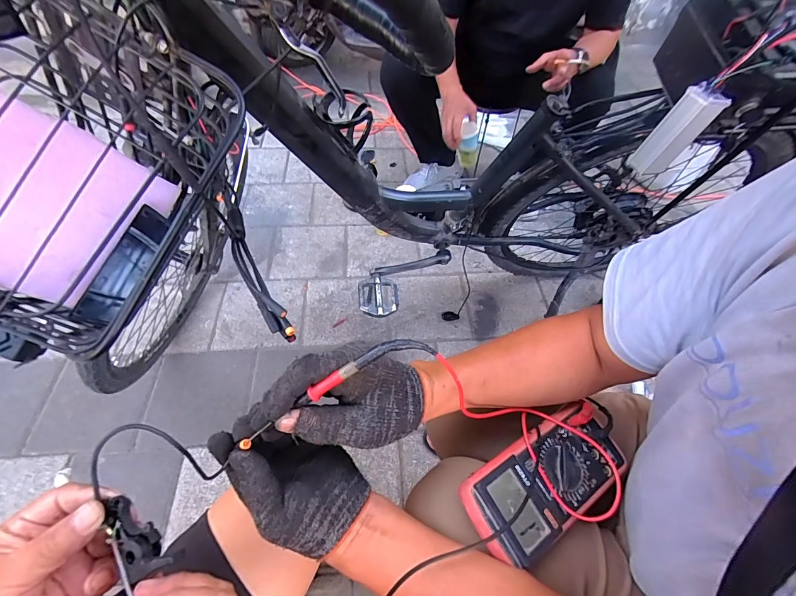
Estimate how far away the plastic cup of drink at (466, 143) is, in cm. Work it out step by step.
Endpoints: (468, 118), (465, 168)
Actual size: about 15.4 cm
Size in pixels = sqrt((468 - 465)^2 + (168 - 118)^2) = 50 px
Focal length: about 370 px
Distance from the camera = focal length * actual size / size in pixels = 370 * 15.4 / 50 = 114.0 cm
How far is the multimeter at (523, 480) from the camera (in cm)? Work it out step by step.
Endpoints: (472, 524), (611, 418)
Actual size: about 17.7 cm
Size in pixels = sqrt((611 - 472)^2 + (524 - 418)^2) = 175 px
Distance from the camera = focal length * actual size / size in pixels = 370 * 17.7 / 175 = 37.4 cm
